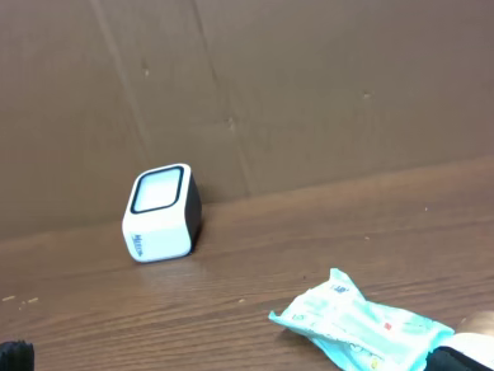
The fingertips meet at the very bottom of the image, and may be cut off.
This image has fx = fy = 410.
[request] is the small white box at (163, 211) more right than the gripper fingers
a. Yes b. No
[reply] b. No
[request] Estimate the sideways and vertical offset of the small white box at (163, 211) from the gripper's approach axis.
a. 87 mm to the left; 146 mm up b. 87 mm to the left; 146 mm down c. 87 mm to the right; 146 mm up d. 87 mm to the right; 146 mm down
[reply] b. 87 mm to the left; 146 mm down
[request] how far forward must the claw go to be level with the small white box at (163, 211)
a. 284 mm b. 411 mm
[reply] b. 411 mm
